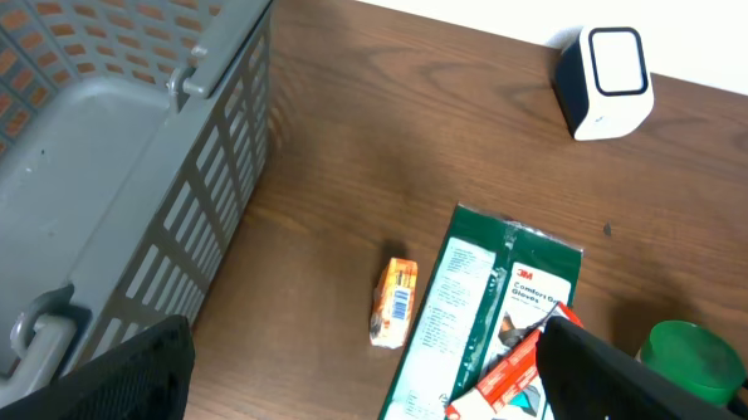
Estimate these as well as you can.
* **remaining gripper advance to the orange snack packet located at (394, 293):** 21.7 centimeters
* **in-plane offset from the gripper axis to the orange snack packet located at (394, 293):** 2.9 centimeters right, then 16.7 centimeters down
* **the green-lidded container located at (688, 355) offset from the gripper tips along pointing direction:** 17.7 centimeters
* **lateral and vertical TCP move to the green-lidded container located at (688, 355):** 27.7 centimeters right, then 20.0 centimeters down
